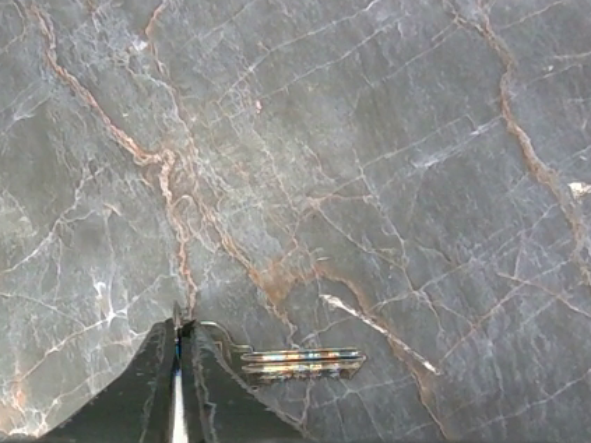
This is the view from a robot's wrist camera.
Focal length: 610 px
Does pixel 359,218 sit beyond the 8cm mark from the camera? (yes/no)

yes

How far away from the viewer does pixel 533,48 sit?

16.7cm

How far into the scene is pixel 354,90, counting from the camera?

16.7cm

How far does pixel 190,262 lie from the point of view of this shot?

16.1cm

What is the true 3D distance from pixel 359,218 to pixel 485,183?

3.2cm

